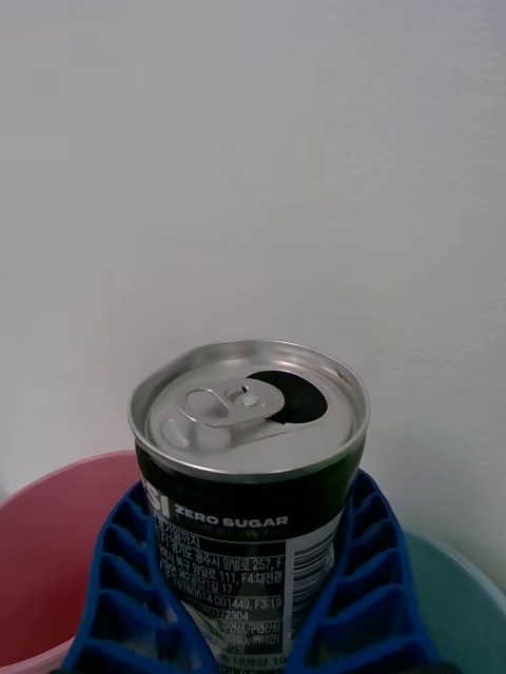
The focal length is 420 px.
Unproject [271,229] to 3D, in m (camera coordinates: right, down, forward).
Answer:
(0.011, -0.054, 0.200)

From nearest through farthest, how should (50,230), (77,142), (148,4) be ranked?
(148,4)
(77,142)
(50,230)

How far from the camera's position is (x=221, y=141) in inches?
7.72

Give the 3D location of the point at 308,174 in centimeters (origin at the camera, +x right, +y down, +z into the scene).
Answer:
(2.6, -7.3, 18.1)

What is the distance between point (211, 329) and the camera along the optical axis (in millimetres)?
250

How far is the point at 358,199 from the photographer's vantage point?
6.85 inches

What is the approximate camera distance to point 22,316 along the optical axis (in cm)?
37.4

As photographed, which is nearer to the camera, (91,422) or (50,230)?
(50,230)

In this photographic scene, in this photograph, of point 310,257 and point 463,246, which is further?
point 310,257

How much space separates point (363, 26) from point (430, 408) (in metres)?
0.158

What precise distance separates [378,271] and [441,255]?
26mm

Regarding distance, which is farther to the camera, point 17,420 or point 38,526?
point 17,420

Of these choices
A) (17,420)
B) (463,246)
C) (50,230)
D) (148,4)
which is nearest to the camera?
(463,246)

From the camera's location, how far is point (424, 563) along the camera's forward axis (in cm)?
19.8

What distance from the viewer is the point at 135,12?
193mm

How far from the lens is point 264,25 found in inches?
6.59

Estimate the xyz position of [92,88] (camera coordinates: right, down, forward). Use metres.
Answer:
(-0.086, -0.138, 0.225)

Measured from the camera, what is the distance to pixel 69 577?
12.83 inches

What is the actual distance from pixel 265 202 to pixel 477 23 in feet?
0.326

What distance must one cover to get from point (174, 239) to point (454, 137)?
0.484 feet

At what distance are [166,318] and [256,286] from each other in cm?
7.7

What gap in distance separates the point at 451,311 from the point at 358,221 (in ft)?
0.176

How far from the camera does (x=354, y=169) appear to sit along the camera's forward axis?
17.1 centimetres
